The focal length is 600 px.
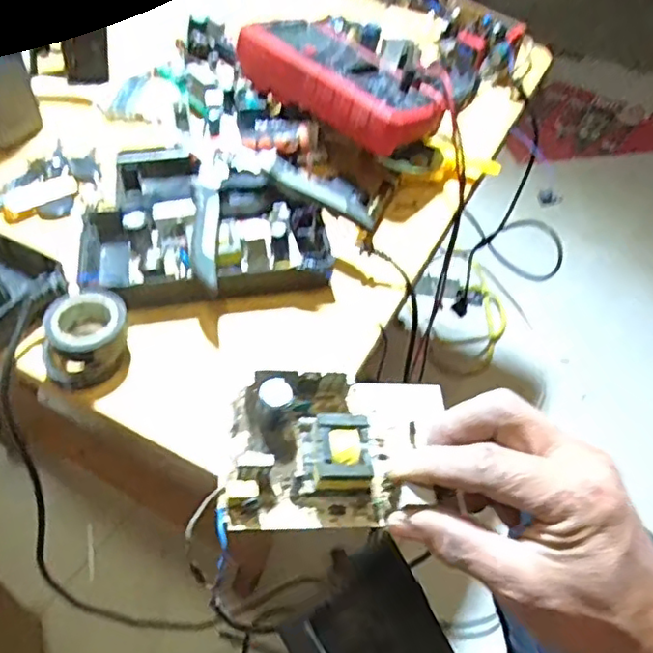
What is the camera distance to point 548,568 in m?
0.26

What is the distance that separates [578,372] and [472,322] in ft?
0.68

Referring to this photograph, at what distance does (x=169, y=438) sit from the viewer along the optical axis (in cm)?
37.9

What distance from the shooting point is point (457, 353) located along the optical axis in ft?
3.71

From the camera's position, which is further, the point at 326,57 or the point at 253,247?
the point at 326,57

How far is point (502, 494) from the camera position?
0.26m

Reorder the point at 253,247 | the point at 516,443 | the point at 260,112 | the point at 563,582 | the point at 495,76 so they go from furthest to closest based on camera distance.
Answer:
the point at 495,76 > the point at 260,112 > the point at 253,247 > the point at 516,443 > the point at 563,582

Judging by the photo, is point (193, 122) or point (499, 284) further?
point (499, 284)

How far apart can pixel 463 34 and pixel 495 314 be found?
1.980 ft

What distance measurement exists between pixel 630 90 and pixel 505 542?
6.364ft

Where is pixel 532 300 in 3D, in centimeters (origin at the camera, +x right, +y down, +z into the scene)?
(39.3, -4.9, 114.9)

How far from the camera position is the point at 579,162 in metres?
1.46

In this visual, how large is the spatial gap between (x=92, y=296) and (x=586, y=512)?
314 millimetres

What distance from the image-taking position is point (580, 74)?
6.054ft

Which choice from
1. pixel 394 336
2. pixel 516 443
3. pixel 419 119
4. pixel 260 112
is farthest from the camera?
pixel 394 336

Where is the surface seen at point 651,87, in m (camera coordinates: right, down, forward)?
(0.971, -0.714, 1.802)

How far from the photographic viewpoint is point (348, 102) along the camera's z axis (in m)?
0.49

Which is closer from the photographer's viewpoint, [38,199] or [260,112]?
[38,199]

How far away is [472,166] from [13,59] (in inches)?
16.25

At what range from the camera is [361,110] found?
48.1 cm

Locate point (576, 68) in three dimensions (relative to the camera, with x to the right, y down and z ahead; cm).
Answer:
(77.5, -80.2, 187.3)

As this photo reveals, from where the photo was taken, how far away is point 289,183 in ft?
1.49

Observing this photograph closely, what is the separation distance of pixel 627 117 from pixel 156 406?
1.64 m
